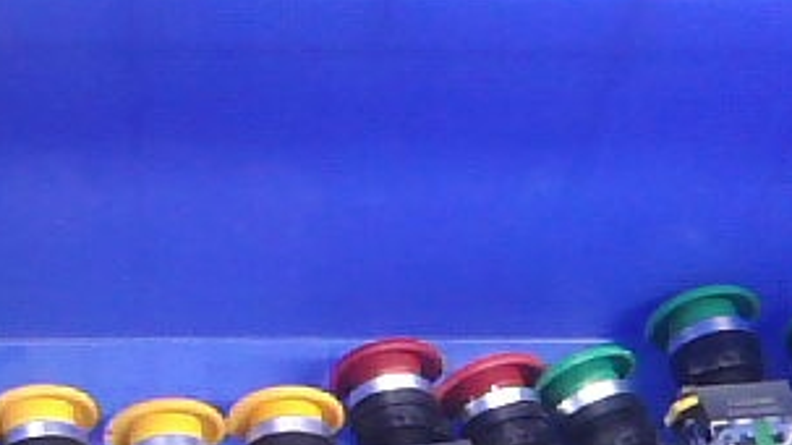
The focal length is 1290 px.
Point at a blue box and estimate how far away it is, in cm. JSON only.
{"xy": [142, 174], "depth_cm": 38.6}
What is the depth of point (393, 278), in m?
0.430
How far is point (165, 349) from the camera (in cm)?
44.7
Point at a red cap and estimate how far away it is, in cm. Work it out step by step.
Pixel: (414, 357)
Edges: (333, 373), (441, 353)
Apparent span = √((441 − 333)² + (373 − 353)²) = 110 px
True span ≈ 3.5 cm
Distance from the camera = focal length × true span ÷ apparent span = 1290 × 3.5 ÷ 110 = 41.0 cm
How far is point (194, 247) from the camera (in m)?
0.413
